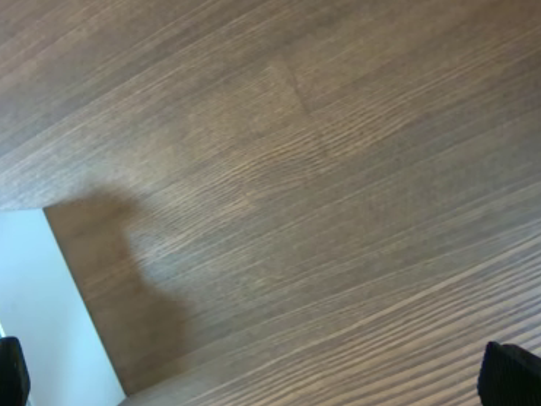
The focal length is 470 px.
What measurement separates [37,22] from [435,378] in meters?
0.46

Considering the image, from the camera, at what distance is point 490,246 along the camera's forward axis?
36.4 centimetres

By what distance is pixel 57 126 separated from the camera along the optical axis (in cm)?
42.2

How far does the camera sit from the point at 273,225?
391mm

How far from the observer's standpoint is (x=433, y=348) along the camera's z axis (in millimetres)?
373

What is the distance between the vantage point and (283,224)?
390mm

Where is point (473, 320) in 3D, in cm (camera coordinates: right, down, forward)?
(15.6, 9.0, 36.7)

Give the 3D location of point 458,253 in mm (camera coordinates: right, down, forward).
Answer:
(145, 39, 368)

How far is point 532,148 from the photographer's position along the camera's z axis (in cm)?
35.7

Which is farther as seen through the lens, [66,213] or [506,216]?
[66,213]

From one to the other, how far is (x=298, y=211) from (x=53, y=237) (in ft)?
0.72

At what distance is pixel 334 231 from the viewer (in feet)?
1.26

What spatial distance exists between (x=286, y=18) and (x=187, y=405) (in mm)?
336

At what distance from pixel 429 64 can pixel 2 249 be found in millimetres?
354

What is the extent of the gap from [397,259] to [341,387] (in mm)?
113

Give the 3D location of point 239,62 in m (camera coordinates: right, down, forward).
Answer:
(-0.026, -0.118, 0.393)

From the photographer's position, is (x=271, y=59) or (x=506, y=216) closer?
(x=506, y=216)

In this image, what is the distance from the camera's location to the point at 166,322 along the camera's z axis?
0.41 m

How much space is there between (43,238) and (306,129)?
0.24m

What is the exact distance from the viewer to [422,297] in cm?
37.3
